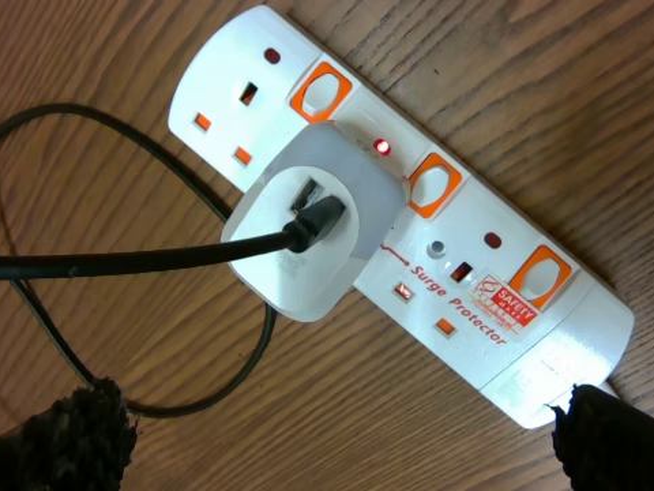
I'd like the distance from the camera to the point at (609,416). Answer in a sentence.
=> In camera coordinates, the point at (609,416) has a depth of 7.7 centimetres.
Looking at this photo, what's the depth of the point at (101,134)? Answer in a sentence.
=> Measured from the camera, the point at (101,134) is 23.5 centimetres away.
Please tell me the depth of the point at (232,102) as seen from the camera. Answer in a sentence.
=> Relative to the camera, the point at (232,102) sits at a depth of 17.8 centimetres.
